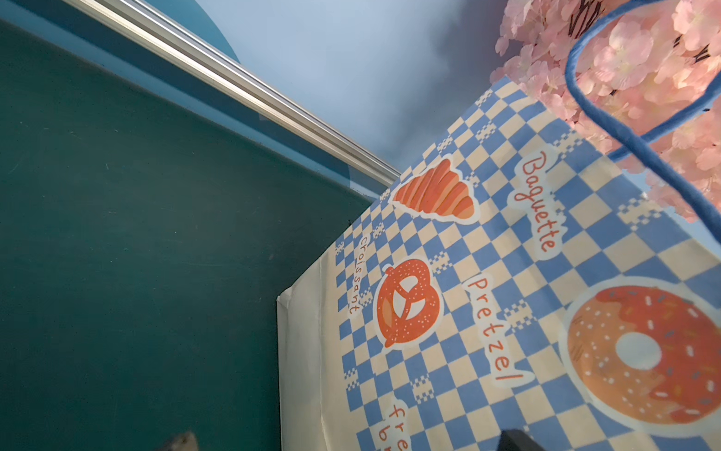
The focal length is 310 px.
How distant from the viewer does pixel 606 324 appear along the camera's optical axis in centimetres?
12.5

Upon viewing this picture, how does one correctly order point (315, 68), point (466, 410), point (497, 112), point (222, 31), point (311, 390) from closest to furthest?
point (466, 410), point (497, 112), point (311, 390), point (222, 31), point (315, 68)

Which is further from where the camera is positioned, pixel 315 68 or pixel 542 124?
pixel 315 68

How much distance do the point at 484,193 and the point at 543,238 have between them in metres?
0.045

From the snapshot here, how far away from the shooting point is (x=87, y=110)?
0.301 metres

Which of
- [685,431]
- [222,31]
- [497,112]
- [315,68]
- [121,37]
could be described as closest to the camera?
[685,431]

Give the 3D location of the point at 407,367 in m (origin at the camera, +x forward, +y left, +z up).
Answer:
(0.177, -0.027, -0.077)

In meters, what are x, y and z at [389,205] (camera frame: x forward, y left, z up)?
(0.251, -0.023, 0.014)

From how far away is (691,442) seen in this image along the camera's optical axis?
0.323ft

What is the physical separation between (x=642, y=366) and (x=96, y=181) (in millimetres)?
373

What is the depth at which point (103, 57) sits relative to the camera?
1.134 ft

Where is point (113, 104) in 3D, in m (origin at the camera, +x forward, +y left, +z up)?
(0.326, 0.258, 0.117)

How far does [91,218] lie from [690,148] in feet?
1.891

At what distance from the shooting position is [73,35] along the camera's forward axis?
32.5 cm

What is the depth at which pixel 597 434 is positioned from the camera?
11.3cm

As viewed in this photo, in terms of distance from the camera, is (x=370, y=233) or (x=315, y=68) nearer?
(x=370, y=233)

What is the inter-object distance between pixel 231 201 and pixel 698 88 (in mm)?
486

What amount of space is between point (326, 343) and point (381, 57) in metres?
0.409

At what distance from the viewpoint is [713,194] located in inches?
13.81

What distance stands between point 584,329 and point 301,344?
0.205 meters

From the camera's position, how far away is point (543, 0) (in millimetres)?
392

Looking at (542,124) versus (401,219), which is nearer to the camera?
(542,124)

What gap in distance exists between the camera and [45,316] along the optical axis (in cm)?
18.9
